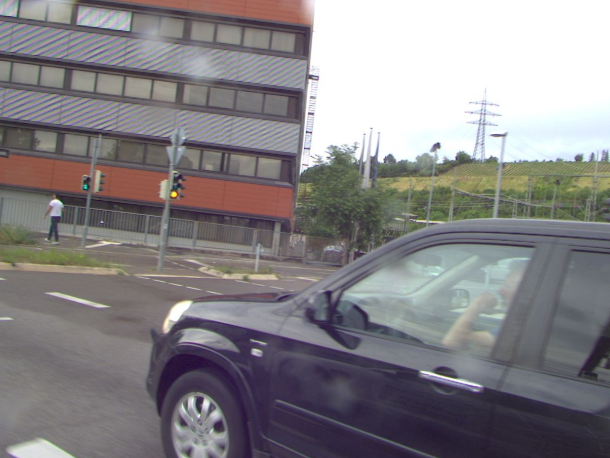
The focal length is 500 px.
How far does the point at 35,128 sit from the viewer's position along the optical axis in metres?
31.7

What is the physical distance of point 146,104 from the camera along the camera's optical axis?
104 feet

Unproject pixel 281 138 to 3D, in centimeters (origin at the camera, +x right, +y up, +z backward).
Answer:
(-152, 555, -3172)

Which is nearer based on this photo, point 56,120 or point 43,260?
point 43,260

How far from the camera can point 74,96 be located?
103 feet

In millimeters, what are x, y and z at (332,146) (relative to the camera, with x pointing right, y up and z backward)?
(1796, 5168, -32713)

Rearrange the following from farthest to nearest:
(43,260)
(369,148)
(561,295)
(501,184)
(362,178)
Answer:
(369,148), (362,178), (501,184), (43,260), (561,295)

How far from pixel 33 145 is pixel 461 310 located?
113 feet

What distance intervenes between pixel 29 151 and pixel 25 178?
1.74 m

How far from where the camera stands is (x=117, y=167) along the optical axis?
3141cm

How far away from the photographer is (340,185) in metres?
30.7

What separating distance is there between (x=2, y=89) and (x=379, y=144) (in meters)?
24.2

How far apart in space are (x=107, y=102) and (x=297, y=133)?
12.1 m

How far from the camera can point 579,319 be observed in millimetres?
1864

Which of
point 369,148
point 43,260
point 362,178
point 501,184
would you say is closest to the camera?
point 43,260

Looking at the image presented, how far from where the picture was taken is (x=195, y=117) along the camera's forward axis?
1245 inches

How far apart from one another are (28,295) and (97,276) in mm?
4441

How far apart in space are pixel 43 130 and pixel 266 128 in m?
14.2

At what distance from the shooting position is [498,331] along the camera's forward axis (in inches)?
133

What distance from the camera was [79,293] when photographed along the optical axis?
9.39 m

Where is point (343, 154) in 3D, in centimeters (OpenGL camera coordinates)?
(252, 462, -3235)

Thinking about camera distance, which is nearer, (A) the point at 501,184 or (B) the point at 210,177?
(A) the point at 501,184
